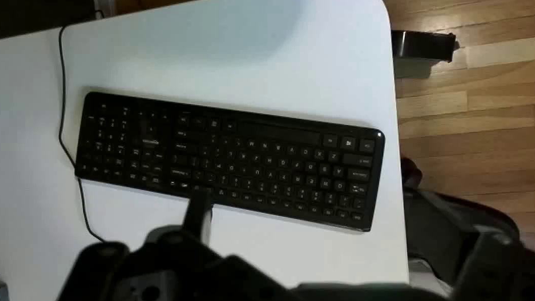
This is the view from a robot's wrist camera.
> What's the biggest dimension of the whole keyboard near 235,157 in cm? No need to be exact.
45
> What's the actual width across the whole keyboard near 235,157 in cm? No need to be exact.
14
